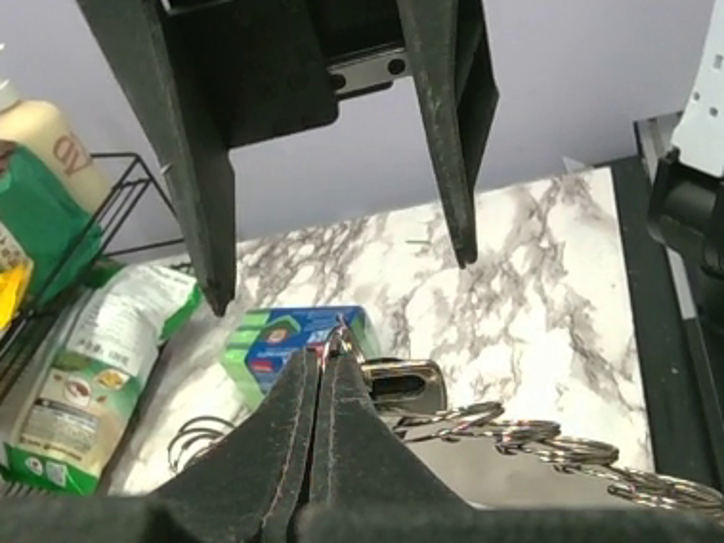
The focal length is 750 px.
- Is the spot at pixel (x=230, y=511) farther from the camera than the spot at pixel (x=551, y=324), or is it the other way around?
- The spot at pixel (x=551, y=324)
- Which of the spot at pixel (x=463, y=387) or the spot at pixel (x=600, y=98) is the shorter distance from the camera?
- The spot at pixel (x=463, y=387)
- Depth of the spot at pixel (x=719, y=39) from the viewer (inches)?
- 17.3 in
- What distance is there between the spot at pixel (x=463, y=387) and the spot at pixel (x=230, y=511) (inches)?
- 21.9 in
